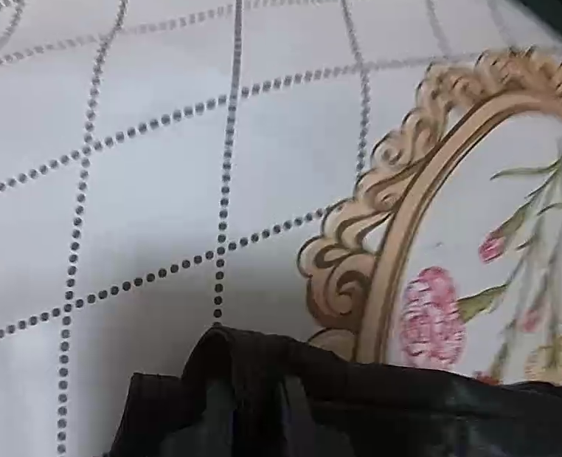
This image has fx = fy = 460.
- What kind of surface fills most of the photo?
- It is a pale, whitish surface patterned with crossing dotted lines and a decorative design.
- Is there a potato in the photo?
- No, there is no potato in the photo.
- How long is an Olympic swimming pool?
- 50 metres
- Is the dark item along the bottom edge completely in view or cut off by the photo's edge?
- Cut off by the edge
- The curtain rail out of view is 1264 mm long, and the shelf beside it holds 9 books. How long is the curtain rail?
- The curtain rail is 1264 mm long.
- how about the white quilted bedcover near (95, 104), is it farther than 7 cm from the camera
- yes
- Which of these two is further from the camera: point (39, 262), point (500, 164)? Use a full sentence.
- Ranking point (39, 262) and point (500, 164) by depth, the farther comes out as point (500, 164).
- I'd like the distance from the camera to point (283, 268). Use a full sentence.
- Point (283, 268) sits 16.8 cm from the camera.
